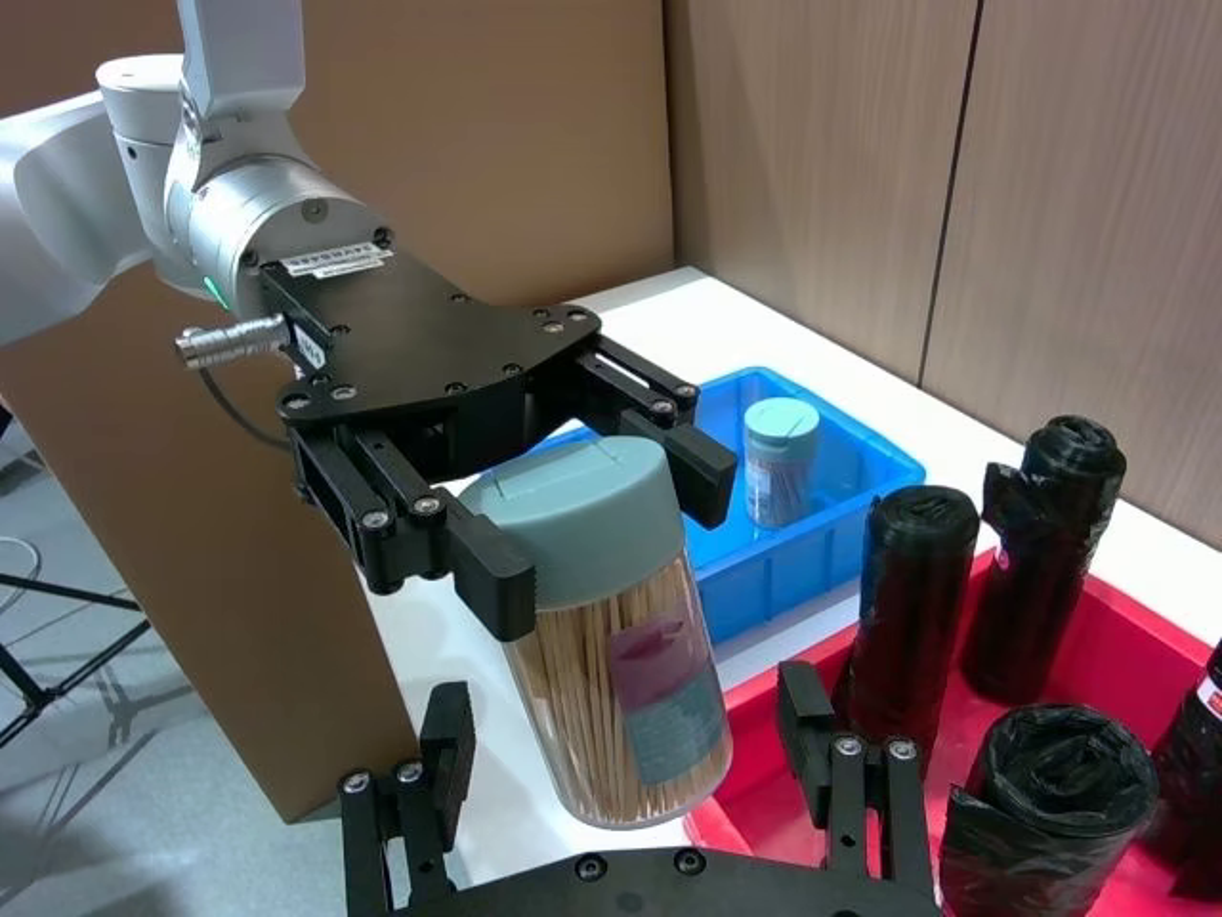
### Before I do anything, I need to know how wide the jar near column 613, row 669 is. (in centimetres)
Around 4.5cm across.

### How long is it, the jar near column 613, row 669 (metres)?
0.088m end to end.

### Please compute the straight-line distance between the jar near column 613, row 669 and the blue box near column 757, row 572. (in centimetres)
I'd say 29.0cm.

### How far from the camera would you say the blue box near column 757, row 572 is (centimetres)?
Maybe 43.5cm.

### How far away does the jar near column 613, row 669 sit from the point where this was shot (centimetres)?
15.8cm, roughly.

